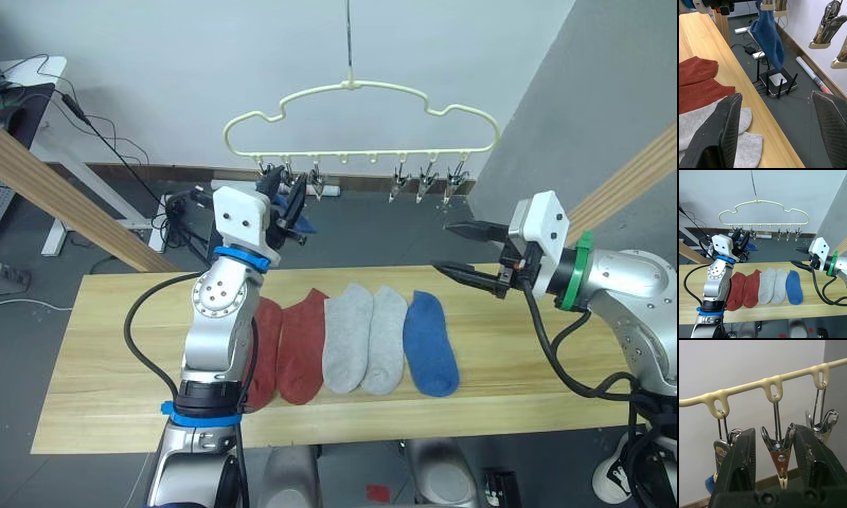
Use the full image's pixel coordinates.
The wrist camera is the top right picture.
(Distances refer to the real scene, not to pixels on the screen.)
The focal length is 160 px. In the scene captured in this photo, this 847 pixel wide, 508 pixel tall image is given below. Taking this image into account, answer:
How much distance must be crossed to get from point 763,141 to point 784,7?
0.238 metres

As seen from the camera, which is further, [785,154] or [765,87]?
[765,87]

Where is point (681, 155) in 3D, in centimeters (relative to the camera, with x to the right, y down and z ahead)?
(-13.7, 12.1, 26.5)

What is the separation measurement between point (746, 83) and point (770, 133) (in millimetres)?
141

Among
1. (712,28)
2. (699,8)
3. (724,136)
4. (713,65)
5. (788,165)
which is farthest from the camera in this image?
(712,28)

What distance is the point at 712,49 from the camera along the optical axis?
0.475 metres

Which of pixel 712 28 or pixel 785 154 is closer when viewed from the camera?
pixel 785 154

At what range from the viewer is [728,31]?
0.620 meters

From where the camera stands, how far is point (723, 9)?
0.780 feet

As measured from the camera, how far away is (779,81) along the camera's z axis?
3.736 ft

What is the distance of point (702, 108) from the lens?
1.077 feet

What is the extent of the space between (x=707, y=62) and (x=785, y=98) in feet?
2.475

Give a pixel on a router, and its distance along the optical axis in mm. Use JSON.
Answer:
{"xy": [777, 80], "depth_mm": 1147}

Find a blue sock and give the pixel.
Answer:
(769, 35)

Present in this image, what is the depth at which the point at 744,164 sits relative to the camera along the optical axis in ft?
0.867

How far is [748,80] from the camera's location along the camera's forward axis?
0.396 metres

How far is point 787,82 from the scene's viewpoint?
44.65 inches

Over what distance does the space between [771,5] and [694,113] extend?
252mm

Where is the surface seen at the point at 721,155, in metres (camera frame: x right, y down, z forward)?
(-0.016, 0.028, 0.061)
